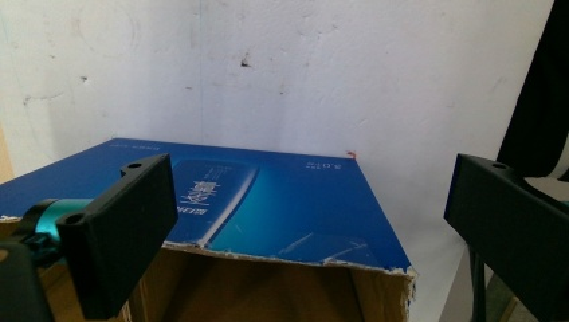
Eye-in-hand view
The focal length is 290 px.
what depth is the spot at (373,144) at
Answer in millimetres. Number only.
289

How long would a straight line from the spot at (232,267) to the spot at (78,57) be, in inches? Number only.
9.5

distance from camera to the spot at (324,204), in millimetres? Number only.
196

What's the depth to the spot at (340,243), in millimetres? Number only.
156

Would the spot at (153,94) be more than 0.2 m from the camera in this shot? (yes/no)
Yes

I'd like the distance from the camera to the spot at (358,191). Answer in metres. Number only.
0.220

